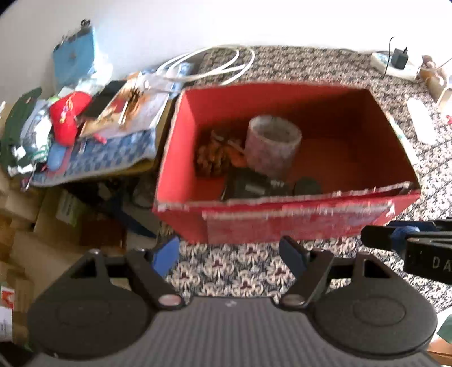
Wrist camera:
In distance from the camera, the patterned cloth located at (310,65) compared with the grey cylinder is farther.
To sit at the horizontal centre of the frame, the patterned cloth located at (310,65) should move left.
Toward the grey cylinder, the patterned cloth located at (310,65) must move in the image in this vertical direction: down.
